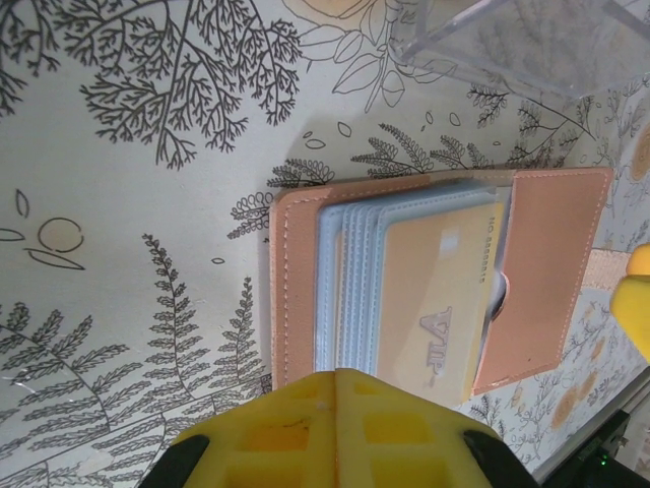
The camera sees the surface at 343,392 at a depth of 7.7 centimetres.
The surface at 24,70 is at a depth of 6.7 centimetres.
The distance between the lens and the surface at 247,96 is 9.1 centimetres.
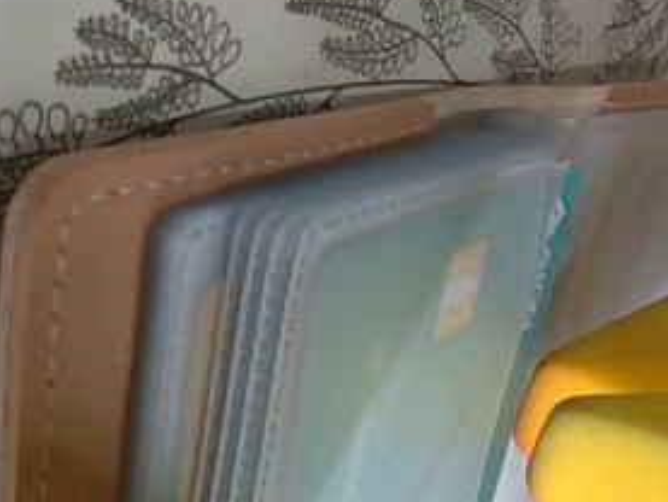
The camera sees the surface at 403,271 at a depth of 9.6 centimetres.
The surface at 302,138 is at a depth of 8.7 centimetres.
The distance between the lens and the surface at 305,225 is 8.0 centimetres.
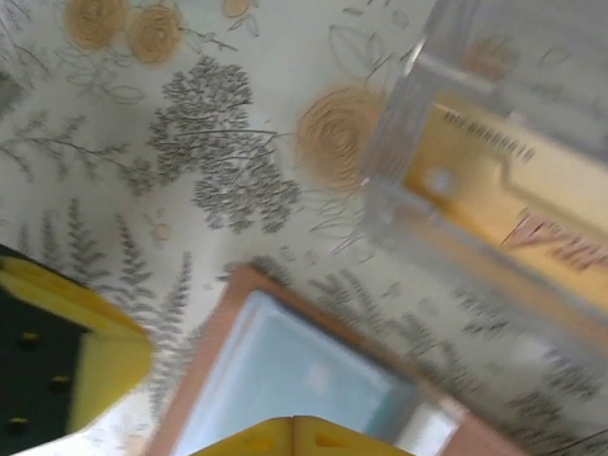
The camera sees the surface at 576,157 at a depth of 11.9 centimetres.
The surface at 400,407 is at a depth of 16.7 centimetres.
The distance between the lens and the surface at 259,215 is 20.3 centimetres.
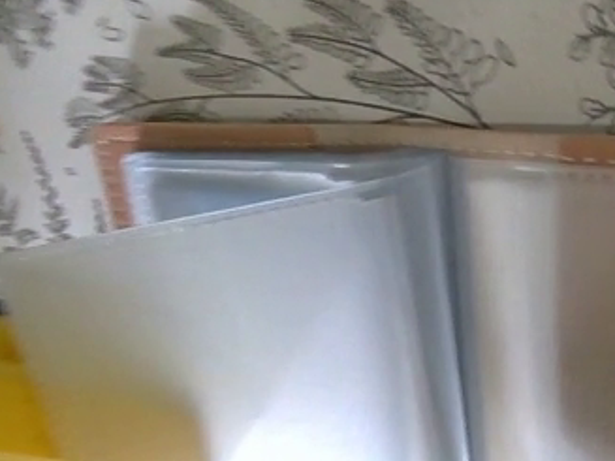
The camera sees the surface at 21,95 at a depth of 18.2 centimetres.
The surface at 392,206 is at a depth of 10.0 centimetres.
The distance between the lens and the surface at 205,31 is 13.3 centimetres.
